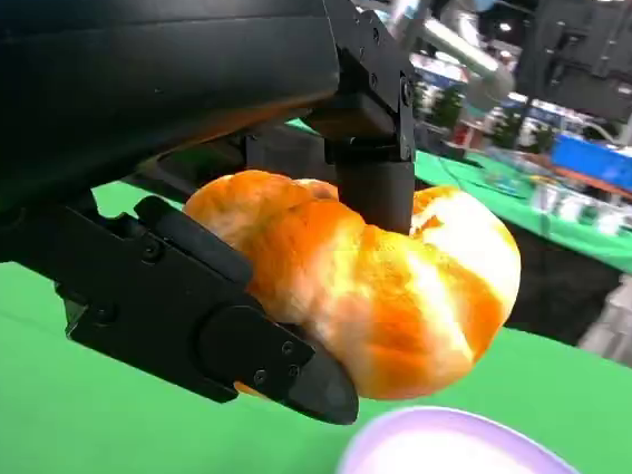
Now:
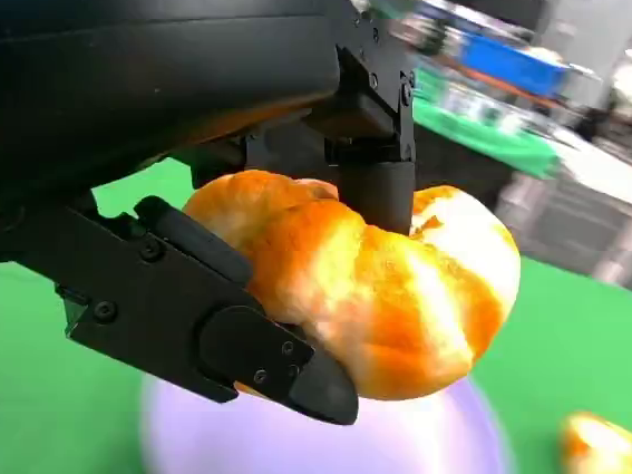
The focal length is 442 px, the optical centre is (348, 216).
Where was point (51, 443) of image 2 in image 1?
out of view
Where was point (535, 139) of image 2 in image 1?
out of view
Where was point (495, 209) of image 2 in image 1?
[597, 311]
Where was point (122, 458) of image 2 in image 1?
out of view
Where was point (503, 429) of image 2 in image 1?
out of view
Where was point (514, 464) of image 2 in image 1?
out of view
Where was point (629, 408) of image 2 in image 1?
out of view
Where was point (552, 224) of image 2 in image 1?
out of view
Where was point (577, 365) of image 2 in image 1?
out of view
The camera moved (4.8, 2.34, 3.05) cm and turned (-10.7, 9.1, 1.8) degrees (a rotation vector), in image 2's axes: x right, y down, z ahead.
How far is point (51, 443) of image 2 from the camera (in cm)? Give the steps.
Match in image 1: out of view, so can't triangulate
Depth: about 19.4 cm
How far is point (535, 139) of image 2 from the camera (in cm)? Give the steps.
Match in image 1: out of view, so can't triangulate
Depth: about 98.4 cm
